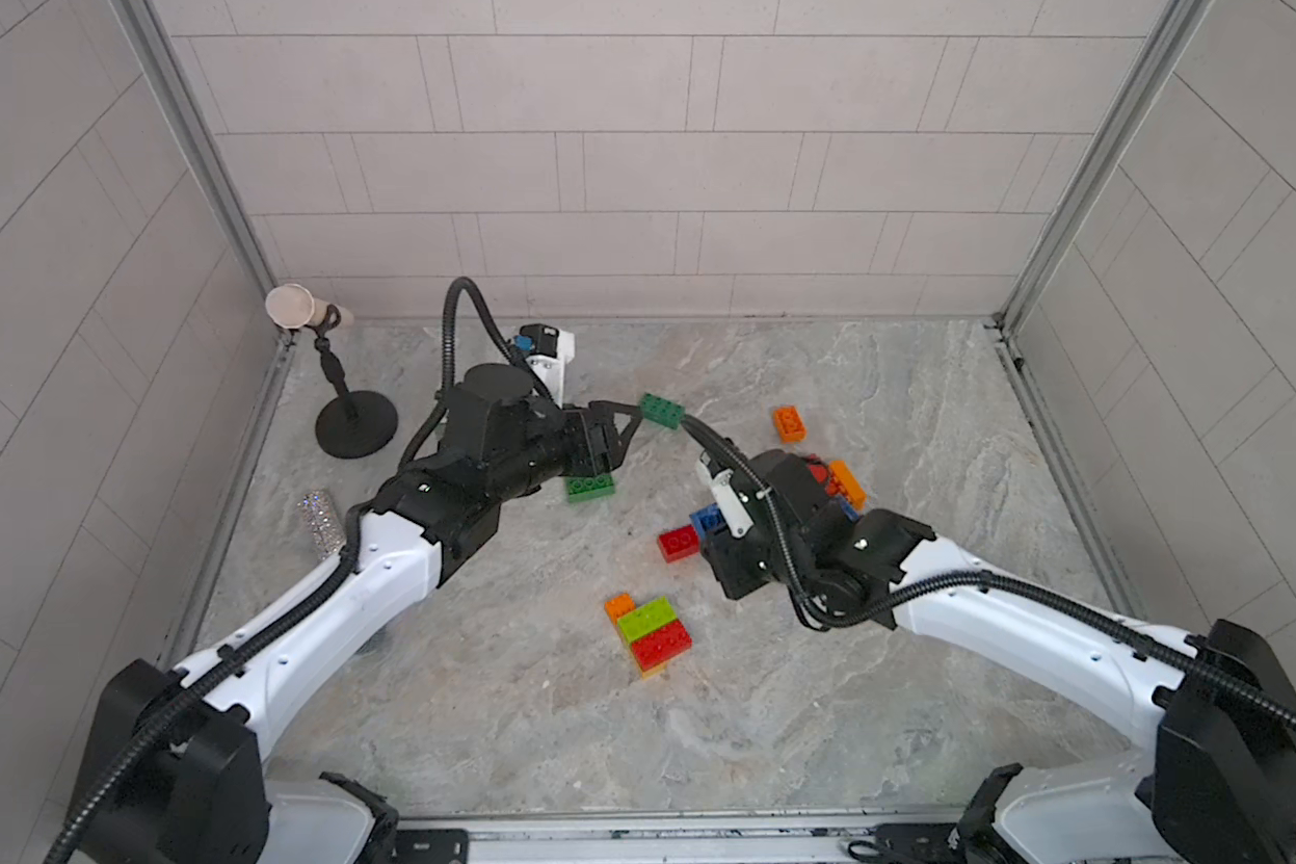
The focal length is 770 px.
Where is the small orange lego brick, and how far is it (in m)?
(791, 429), 1.064 m
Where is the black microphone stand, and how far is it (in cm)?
(356, 424), 106.6 cm
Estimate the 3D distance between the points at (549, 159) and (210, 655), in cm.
75.9
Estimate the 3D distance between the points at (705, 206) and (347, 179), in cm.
49.9
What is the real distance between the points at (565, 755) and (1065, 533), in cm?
67.7
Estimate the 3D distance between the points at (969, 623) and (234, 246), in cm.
102.6
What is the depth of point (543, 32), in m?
0.906
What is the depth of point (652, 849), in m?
0.753
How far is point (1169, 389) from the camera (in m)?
0.918
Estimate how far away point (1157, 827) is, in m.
0.489
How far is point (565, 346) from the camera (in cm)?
71.9
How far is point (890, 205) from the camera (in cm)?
109.7
